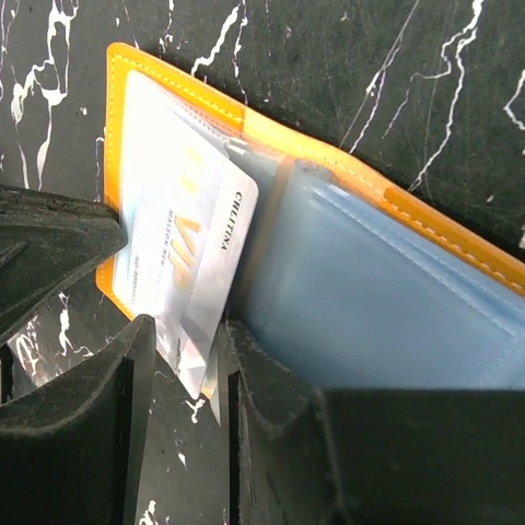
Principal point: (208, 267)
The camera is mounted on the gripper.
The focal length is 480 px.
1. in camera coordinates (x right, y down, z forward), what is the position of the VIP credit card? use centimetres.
(-0.6, -2.2, 13.7)
